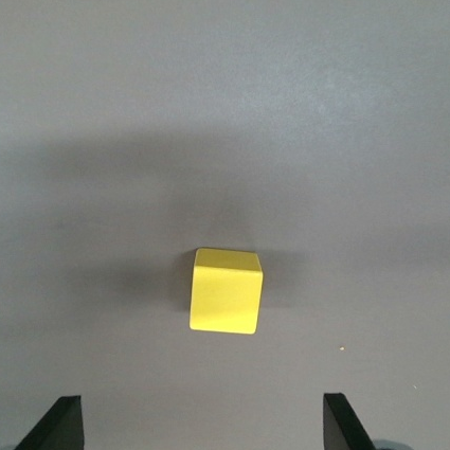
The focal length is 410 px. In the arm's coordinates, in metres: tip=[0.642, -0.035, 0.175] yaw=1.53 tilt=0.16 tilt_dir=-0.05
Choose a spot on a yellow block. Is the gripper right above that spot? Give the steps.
Yellow block: pixel (226, 276)
Where the gripper would land: (213, 286)
Error right in the picture ≈ 0.010 m
Error up in the picture ≈ 0.007 m
Picture right, in the arm's axes = (cos(yaw), sin(yaw)) = (cos(1.53), sin(1.53)) = (0.041, 0.999)
Picture up, in the arm's axes = (-sin(yaw), cos(yaw)) = (-0.999, 0.041)
Move = error right · picture right + error up · picture up = 0.010 · (0.041, 0.999) + 0.007 · (-0.999, 0.041) = (-0.007, 0.010) m
Goal = tip + move = (0.642, -0.035) + (-0.007, 0.010) = (0.635, -0.025) m
Distance to move = √((-0.007)² + 0.010²) = 0.012 m
Lined up (within 0.02 m)? 0.012 < 0.02, so yes
